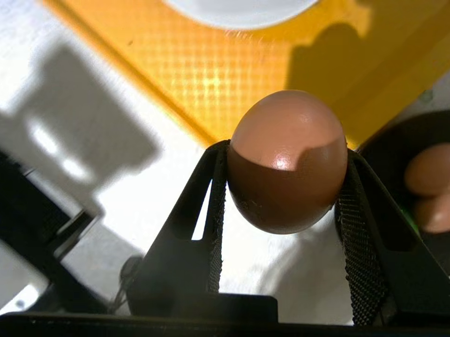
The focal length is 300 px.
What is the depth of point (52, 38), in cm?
27.7
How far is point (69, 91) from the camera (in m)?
0.30
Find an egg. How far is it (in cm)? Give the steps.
Pixel: (437, 171)
Edge pixels: (427, 148), (447, 190)
Apparent span = √((447 - 427)² + (190 - 148)²) = 47 px
True span ≈ 4.2 cm
Depth = focal length · true span / apparent span = 300 · 4.2 / 47 = 26.8 cm
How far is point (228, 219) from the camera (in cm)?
35.2
